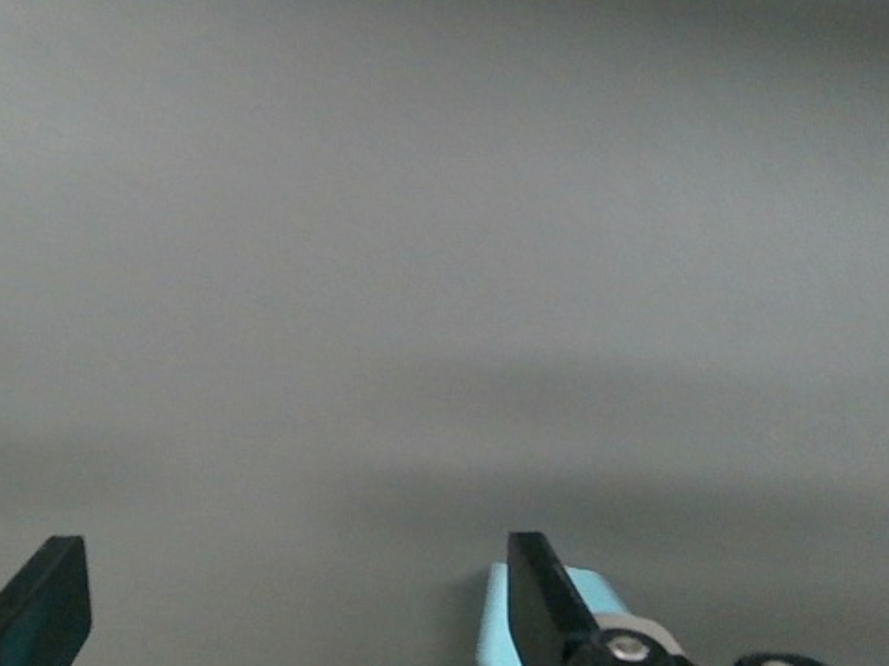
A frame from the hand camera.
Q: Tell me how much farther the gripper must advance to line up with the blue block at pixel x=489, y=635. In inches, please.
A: 9.6
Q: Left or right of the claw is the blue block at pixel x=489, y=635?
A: right
